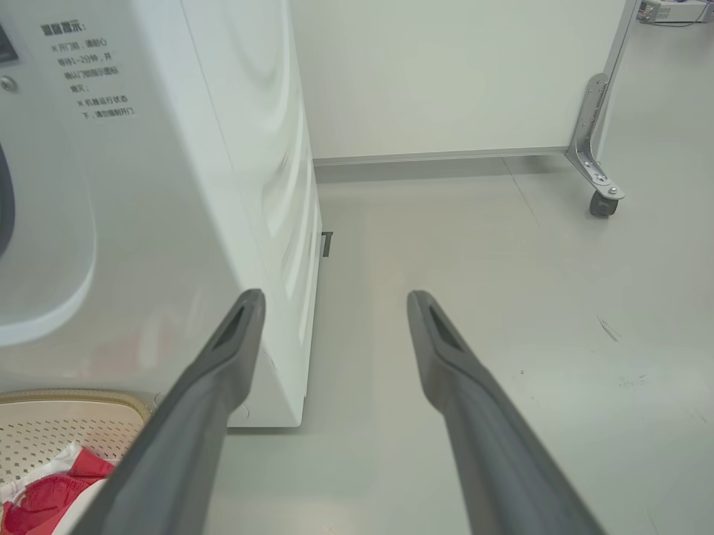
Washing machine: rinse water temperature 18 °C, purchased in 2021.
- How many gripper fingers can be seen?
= Two
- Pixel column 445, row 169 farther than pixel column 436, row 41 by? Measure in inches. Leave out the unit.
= 10.6
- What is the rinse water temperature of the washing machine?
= The washing machine's rinse water temperature is 18 °C.
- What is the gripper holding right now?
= Nothing
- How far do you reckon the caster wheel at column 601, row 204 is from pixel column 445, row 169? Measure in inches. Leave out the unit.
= 13.6
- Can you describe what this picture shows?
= Two grey gripper fingers reach over a pale, shiny floor, with a white washing machine and a beige basket of red and white cloth on the left and a white panel on a wheeled metal stand behind.
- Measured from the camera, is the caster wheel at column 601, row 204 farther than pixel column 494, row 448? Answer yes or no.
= Yes.
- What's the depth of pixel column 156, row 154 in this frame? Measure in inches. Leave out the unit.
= 7.5
